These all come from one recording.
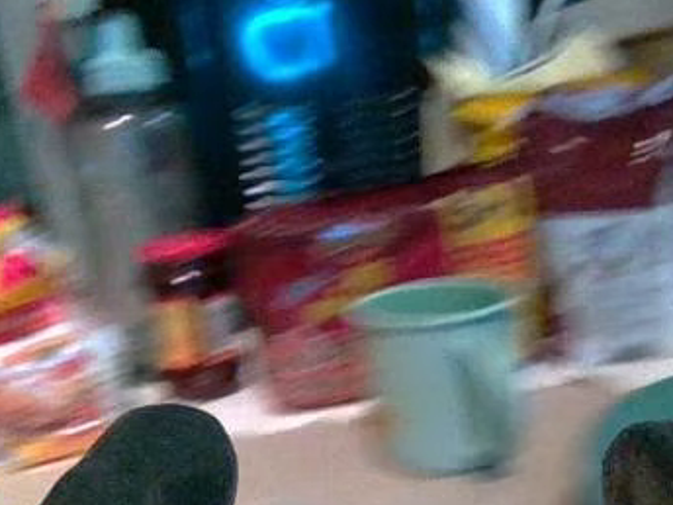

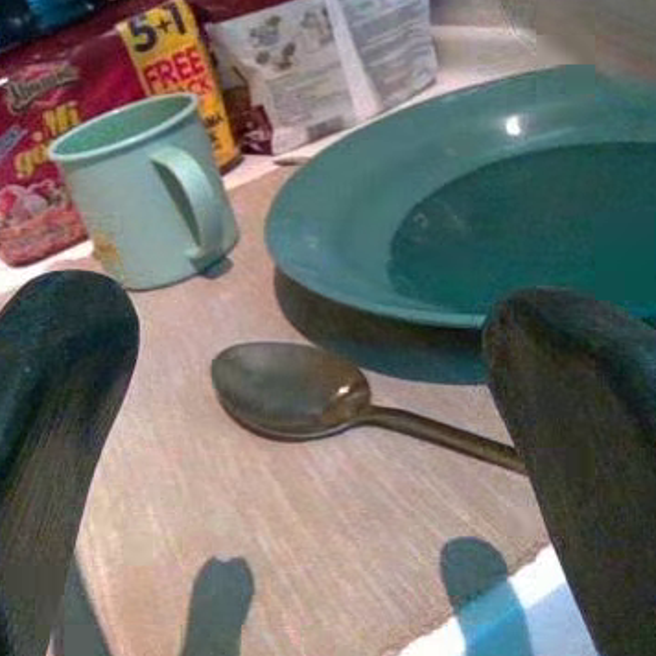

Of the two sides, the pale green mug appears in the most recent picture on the left.
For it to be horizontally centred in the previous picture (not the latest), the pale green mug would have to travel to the left.
